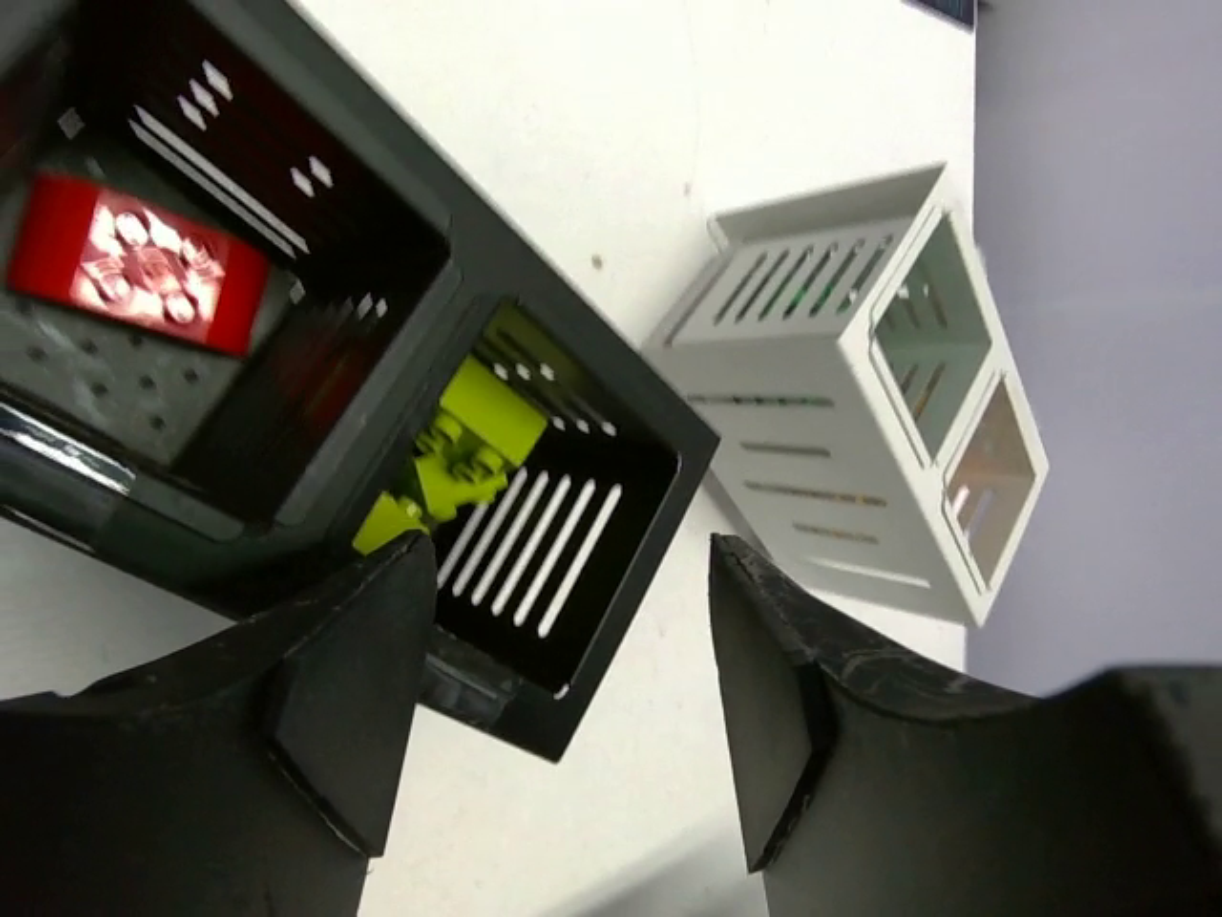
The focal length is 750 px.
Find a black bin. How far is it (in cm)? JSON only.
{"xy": [218, 476], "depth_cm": 19.1}
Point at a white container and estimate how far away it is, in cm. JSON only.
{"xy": [837, 344], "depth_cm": 26.9}
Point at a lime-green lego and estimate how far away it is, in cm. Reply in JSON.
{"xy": [485, 428], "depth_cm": 22.8}
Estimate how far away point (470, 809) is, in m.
0.341
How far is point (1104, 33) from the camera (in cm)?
55.5
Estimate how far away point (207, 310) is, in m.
0.217
